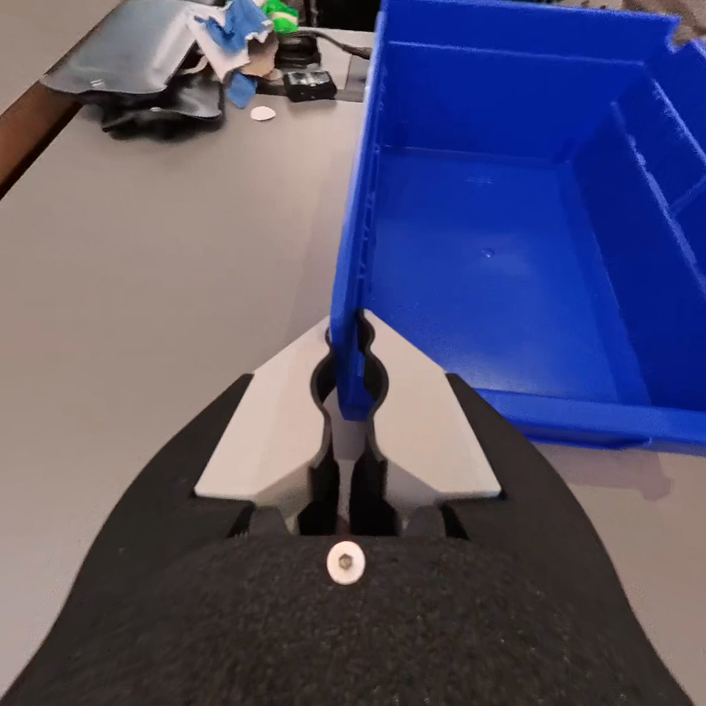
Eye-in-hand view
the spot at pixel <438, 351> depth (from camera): 0.21 m
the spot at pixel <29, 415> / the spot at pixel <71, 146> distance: 0.27 m
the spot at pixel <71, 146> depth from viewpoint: 0.29 m
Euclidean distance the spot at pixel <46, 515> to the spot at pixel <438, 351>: 0.24 m
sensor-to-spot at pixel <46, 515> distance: 0.16 m
